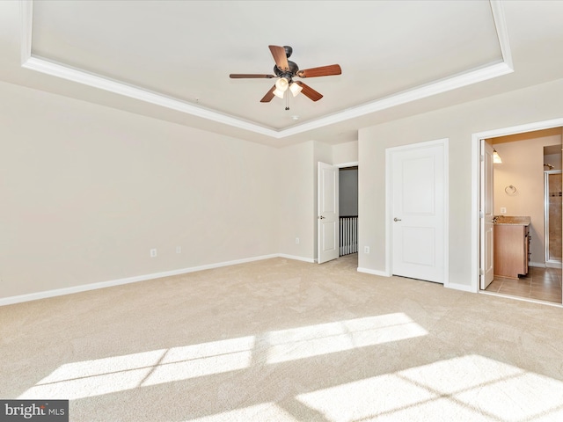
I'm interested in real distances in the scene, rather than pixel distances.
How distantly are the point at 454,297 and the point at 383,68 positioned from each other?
2.94 m

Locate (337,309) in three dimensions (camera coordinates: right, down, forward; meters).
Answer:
(0.63, 1.11, 3.00)

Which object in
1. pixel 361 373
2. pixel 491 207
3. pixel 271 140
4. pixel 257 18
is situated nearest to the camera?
pixel 361 373

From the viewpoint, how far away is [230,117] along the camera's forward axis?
4648 millimetres

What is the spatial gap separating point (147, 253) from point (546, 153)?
7.84 meters

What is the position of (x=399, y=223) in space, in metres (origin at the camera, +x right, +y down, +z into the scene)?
(1.97, 0.21, 4.44)

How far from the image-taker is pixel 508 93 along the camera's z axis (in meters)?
3.36

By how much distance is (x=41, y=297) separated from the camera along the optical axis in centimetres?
343

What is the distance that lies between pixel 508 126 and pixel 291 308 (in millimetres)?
3518

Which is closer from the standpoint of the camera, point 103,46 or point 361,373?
point 361,373

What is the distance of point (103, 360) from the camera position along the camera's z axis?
203cm

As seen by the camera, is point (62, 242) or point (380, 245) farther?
point (380, 245)

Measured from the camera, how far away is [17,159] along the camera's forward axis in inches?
130

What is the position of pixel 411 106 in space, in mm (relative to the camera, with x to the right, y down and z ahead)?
(1844, -1482, 3801)

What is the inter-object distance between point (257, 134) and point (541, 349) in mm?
4794

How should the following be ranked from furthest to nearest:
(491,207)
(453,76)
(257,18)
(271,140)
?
(271,140)
(491,207)
(453,76)
(257,18)

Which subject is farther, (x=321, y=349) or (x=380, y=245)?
(x=380, y=245)

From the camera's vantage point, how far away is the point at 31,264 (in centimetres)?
338

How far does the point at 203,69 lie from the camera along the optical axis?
3.09 metres

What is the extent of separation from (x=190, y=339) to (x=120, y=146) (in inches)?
126

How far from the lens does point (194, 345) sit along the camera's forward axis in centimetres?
224

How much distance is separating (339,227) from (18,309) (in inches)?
216

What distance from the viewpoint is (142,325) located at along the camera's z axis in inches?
103
